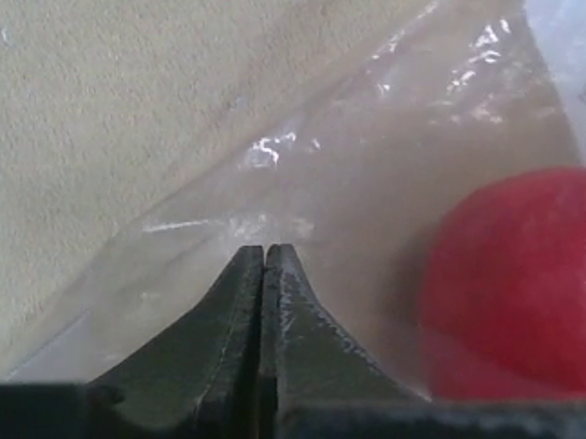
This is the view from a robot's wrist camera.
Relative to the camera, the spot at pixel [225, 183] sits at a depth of 17.6 centimetres.
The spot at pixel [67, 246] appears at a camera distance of 16.6 centimetres.
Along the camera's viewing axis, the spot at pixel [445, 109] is 19.1 centimetres out.
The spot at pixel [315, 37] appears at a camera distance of 17.9 centimetres.
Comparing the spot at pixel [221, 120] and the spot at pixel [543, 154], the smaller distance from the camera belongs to the spot at pixel [221, 120].
